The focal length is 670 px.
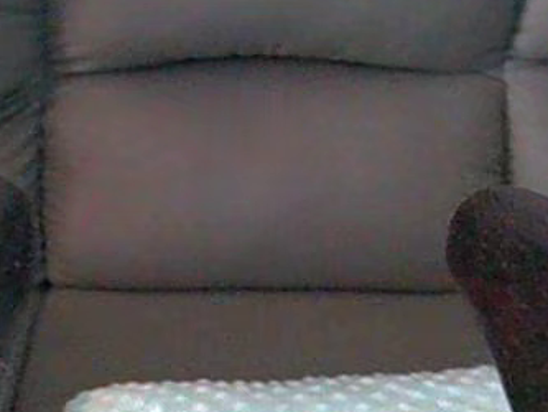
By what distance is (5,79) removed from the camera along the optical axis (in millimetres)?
674

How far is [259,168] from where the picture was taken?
0.709m

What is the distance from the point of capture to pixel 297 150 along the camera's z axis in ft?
2.353

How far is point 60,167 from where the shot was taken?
0.709m

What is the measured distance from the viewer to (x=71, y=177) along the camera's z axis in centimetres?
70.6

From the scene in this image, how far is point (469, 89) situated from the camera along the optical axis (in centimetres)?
77.5

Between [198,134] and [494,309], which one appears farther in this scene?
[198,134]

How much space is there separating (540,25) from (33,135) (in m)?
0.579

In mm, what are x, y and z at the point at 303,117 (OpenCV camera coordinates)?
(31, -96, 723)

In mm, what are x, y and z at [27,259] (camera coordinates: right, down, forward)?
(-35, 8, 92)

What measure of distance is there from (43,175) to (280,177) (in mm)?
262

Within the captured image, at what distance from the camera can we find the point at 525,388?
87 mm

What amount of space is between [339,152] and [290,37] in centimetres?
13.5

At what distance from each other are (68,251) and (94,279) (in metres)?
0.042

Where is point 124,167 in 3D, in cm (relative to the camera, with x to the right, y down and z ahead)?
(-16.1, -4.1, 70.0)

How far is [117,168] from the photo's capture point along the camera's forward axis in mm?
700

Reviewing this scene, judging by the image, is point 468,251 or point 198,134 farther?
point 198,134

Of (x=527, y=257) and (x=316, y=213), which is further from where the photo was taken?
(x=316, y=213)

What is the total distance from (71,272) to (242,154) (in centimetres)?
22.7

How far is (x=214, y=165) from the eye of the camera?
0.704 m

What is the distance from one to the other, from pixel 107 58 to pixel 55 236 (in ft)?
0.667
